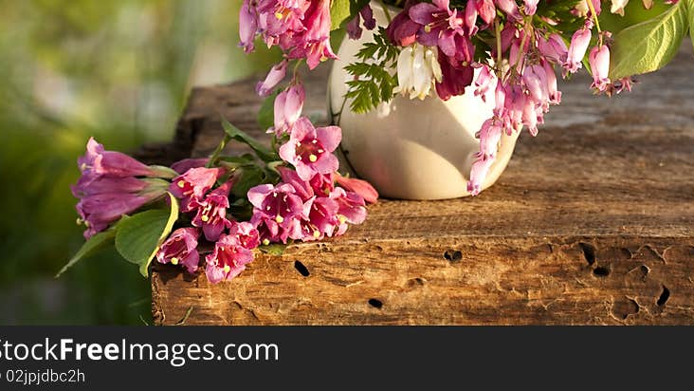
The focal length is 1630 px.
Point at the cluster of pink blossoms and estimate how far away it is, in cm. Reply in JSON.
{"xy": [217, 200], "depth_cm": 76.2}
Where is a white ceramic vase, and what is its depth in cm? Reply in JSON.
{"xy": [411, 136], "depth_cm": 80.5}
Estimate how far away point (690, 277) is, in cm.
78.3
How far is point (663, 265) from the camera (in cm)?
78.1
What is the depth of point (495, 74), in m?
0.753
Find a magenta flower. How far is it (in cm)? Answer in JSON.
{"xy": [114, 198], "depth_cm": 78.3}
